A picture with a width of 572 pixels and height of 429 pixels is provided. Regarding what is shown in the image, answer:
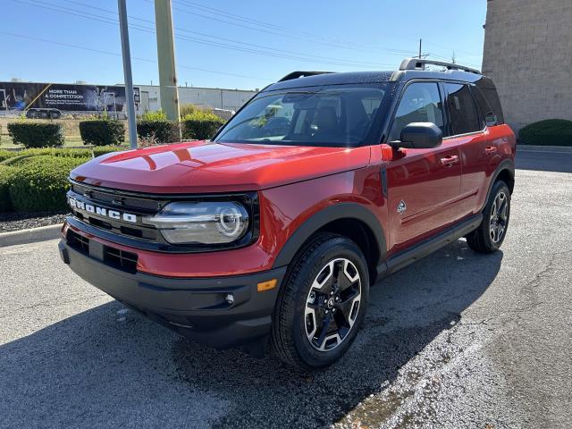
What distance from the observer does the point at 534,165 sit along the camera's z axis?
530 inches

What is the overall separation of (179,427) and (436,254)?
369 cm

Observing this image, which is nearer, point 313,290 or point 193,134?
point 313,290

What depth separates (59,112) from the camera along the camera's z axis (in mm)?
40875

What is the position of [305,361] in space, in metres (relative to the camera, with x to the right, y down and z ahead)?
(0.11, 0.86, 2.50)

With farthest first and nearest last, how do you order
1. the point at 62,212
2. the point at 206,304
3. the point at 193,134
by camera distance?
1. the point at 193,134
2. the point at 62,212
3. the point at 206,304

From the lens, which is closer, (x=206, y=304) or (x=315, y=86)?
(x=206, y=304)

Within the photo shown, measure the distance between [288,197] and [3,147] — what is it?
19.7 metres

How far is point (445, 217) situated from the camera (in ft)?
12.3

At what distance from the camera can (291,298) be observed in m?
2.34

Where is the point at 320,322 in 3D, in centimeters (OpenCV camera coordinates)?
(21, 66, 263)

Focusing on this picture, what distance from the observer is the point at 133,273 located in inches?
88.7

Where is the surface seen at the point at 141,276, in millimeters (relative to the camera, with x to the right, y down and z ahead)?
(-748, 322, 2211)

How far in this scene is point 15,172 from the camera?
660 cm

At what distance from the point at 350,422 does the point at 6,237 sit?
16.5ft

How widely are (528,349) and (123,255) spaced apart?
2.74m

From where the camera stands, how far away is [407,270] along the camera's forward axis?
4.52 m

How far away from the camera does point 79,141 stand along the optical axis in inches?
886

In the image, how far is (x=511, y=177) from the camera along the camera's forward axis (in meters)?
5.09

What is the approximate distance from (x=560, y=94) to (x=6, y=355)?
966 inches

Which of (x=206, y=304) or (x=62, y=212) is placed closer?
(x=206, y=304)

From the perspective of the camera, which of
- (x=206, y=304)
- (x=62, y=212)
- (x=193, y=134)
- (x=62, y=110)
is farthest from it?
(x=62, y=110)

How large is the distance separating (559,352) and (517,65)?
23.1 m
